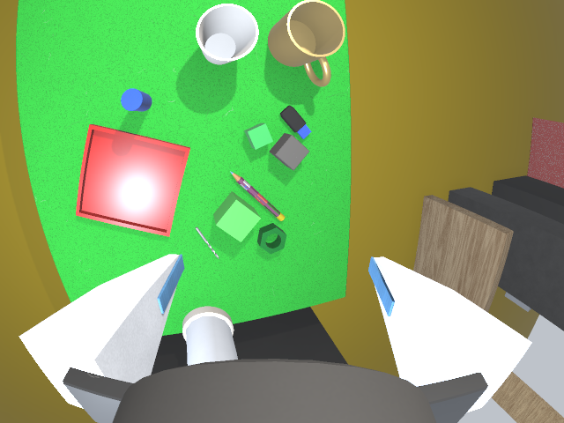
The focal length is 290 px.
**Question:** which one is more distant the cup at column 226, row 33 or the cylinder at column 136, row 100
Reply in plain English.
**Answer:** The cup is further.

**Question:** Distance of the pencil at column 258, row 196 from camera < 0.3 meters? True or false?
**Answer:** false

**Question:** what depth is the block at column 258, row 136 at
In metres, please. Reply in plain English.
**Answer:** I'd say 0.376 meters.

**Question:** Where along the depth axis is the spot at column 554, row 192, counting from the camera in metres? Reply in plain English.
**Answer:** Estimated at 1.392 meters.

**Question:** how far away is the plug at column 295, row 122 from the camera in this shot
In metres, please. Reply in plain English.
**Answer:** Looks like 0.399 meters.

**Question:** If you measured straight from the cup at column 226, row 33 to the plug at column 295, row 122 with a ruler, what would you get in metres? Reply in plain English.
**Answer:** Just about 0.158 meters.

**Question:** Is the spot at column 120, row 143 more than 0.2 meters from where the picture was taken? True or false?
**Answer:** true

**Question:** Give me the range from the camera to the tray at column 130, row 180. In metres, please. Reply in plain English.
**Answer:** It's about 0.364 meters away.

